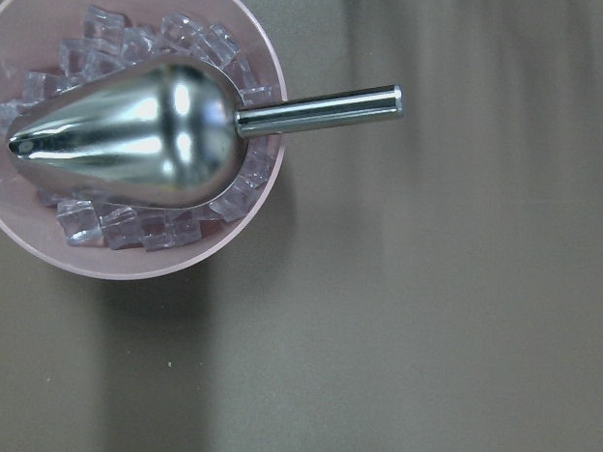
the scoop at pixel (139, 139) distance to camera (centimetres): 25.8
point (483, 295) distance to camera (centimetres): 36.9
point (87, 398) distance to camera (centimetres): 36.3
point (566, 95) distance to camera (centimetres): 37.0
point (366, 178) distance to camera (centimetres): 36.8
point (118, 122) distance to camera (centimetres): 26.0
